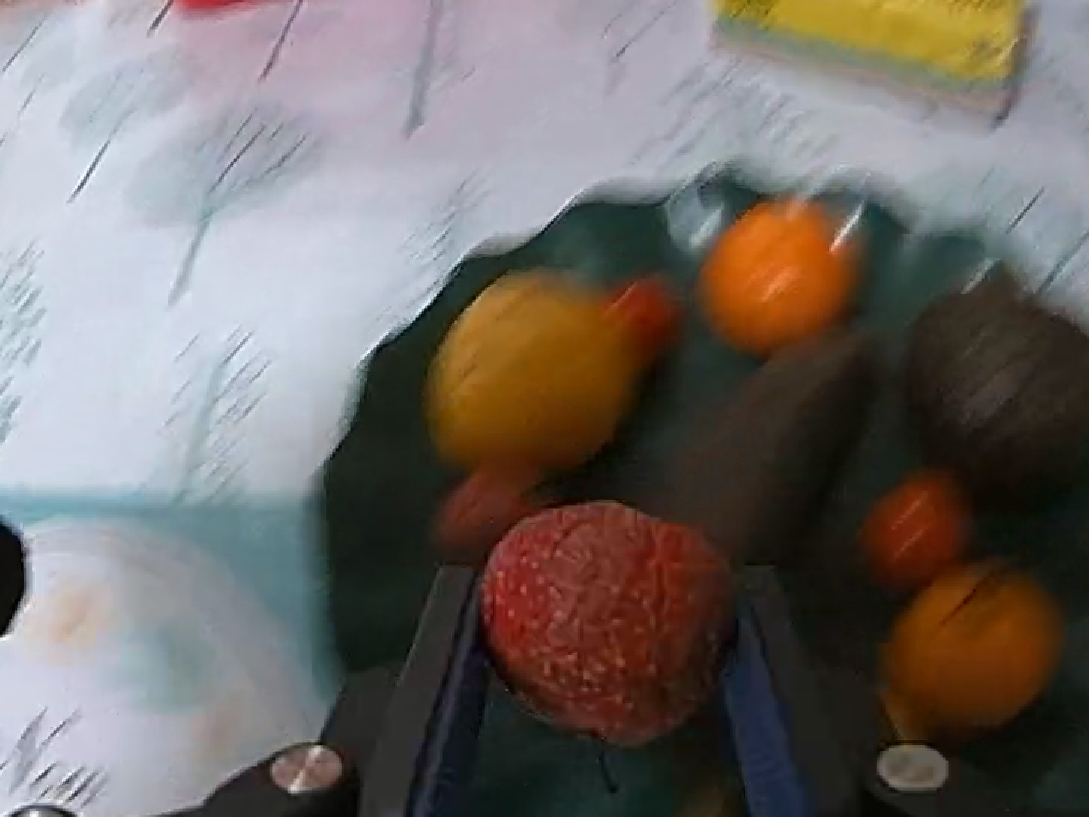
Q: If the two objects were actually the same size, which would look bigger in the image, the yellow mango seen at <527, 374> or the red strawberry seen at <610, 622>?
A: the red strawberry
Q: Sorting objects by depth in ascending order, with depth measured from the camera, which comes last, the yellow mango seen at <527, 374> or the red strawberry seen at <610, 622>?
A: the yellow mango
Q: Should I tell someone to clear more table space for the yellow mango seen at <527, 374> than for the red strawberry seen at <610, 622>?
A: yes
